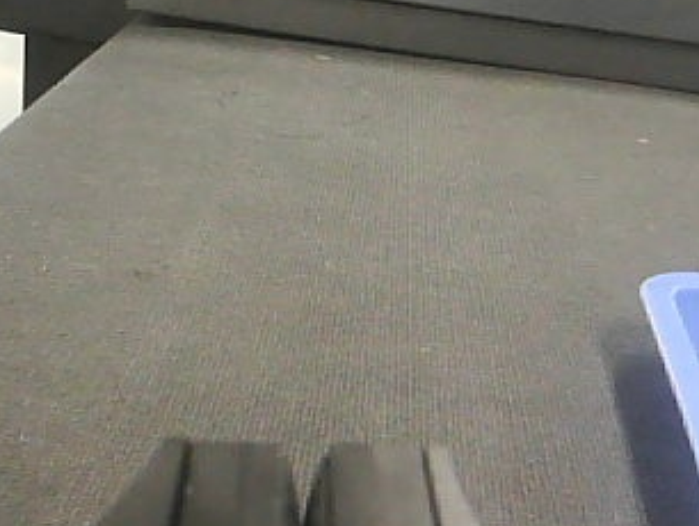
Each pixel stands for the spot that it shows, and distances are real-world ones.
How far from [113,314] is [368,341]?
10.9cm

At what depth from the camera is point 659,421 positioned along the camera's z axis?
0.44m

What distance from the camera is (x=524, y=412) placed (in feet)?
1.46

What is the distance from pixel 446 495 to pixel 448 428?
1.067 feet

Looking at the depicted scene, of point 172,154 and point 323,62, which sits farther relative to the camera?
point 323,62

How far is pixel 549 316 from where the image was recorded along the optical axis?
1.736 ft

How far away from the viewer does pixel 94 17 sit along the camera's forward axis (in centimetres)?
107.9

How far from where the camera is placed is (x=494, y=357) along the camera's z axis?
19.07 inches

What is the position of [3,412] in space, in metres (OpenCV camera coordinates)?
(-0.121, 0.052, 0.387)

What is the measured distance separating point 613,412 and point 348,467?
0.36 meters

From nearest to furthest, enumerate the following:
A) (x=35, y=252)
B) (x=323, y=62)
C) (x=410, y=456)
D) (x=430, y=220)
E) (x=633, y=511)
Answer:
(x=410, y=456), (x=633, y=511), (x=35, y=252), (x=430, y=220), (x=323, y=62)

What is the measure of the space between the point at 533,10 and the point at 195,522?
92.6cm

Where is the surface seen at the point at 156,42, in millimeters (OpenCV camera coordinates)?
(-160, -183, 928)

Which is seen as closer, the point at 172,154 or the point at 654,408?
the point at 654,408

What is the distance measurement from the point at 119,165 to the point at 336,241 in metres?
0.14

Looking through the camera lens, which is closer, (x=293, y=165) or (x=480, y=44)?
(x=293, y=165)

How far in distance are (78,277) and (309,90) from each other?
1.283ft

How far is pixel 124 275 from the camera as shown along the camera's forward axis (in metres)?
0.51

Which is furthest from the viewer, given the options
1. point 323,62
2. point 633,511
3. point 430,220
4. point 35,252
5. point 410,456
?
point 323,62

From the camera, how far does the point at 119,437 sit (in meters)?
0.38

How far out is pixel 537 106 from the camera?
2.898 ft

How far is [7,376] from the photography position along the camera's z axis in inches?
16.12

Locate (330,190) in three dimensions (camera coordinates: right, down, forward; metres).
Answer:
(-0.011, -0.042, 0.654)
